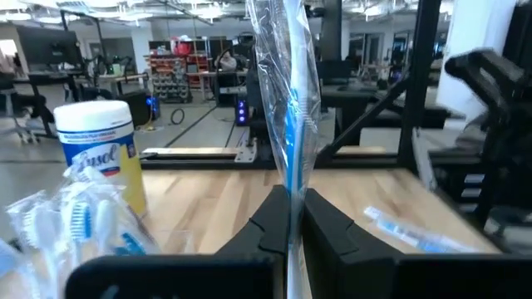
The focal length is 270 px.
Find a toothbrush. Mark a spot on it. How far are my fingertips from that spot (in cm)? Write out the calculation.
Where the fingertips would meet: at (293, 198), depth ≈ 11.0 cm
Toothbrush: at (105, 223), depth ≈ 22.2 cm
Ahead = object depth − fingertip depth = 22.2 − 11.0 = 11.2 cm
Right of the fingertips ≈ -14.5 cm
Down from the fingertips ≈ 4.0 cm
Distance = √(ahead² + right² + down²) = √(11.2² + (-14.5)² + 4.0²) = 18.8 cm
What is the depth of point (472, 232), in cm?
43.8
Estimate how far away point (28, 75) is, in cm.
317.4
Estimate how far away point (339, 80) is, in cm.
119.1
